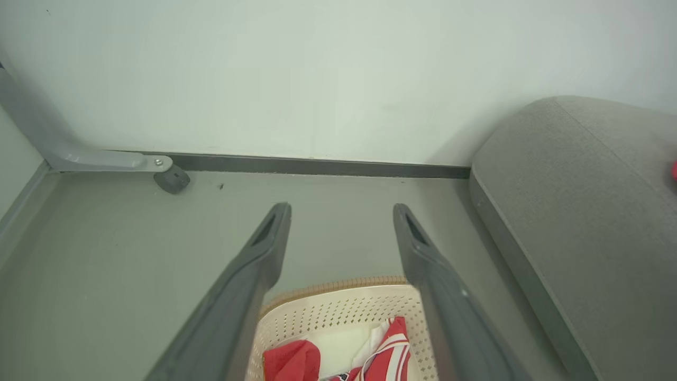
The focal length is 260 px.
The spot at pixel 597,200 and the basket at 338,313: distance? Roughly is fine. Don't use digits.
Seventeen inches.
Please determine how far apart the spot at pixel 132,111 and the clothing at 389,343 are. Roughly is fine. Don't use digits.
Twenty-four inches.
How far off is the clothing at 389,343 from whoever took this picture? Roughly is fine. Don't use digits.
Sixteen inches.
